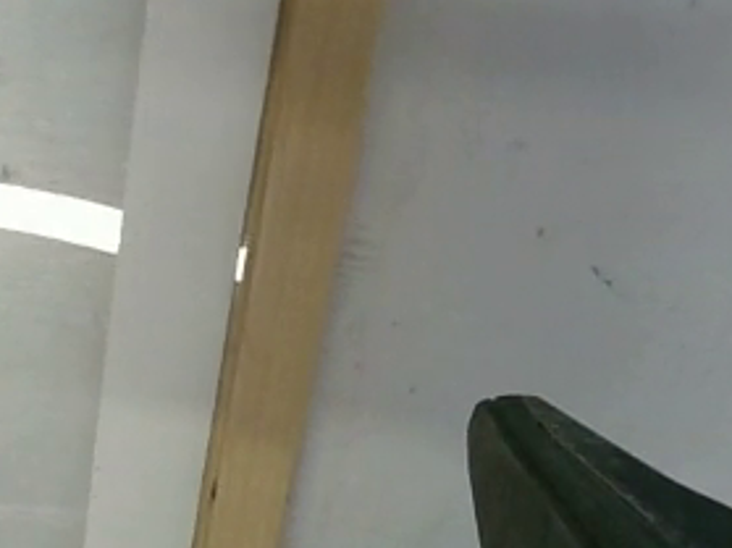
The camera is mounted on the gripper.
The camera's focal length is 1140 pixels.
Q: Say which is nearer to the lens: the point at (274,61) or the point at (439,525).
A: the point at (274,61)
Q: Estimate depth: the point at (261,250). (in mm)
A: approx. 232 mm
Q: Find the distance between the point at (667,373) and the camera. (in mm)
A: approx. 267 mm
Q: Estimate the camera's range to the point at (6,436). (in mm)
A: approx. 253 mm
Q: Give me the range from the camera to the point at (11,357). (in mm)
A: approx. 245 mm
Q: How far off is the point at (211,457) from whoever took this picture? (in mm)
A: approx. 255 mm
